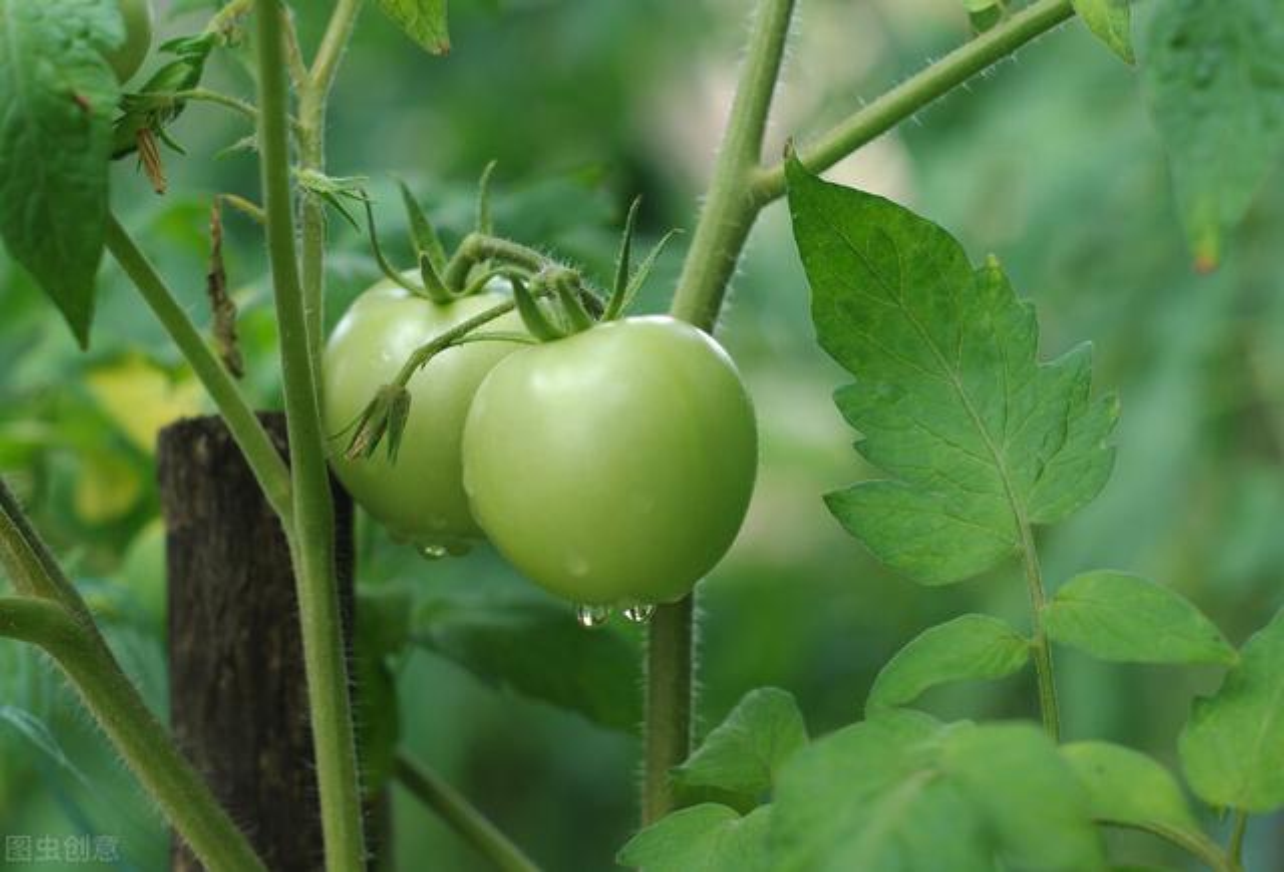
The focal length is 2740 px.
In this image, which is closer: point (x=1232, y=91) or the tomato leaf near (x=941, y=387)? Answer: point (x=1232, y=91)
Work out how far the hairy green stem near (x=207, y=371) is from the camera's viewpoint. Answer: approx. 58.4 cm
Distance between point (x=65, y=5) and the unripe tomato fruit near (x=612, y=460) please Answer: approx. 13.8 cm
